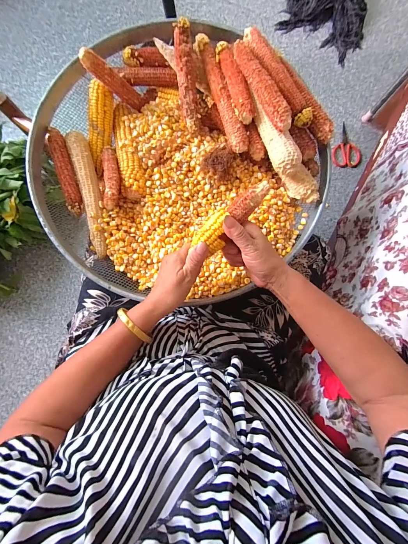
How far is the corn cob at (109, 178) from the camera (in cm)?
43.9
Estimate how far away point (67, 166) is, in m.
0.41
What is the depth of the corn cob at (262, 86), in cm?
37.4
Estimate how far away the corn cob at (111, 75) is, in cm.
42.3
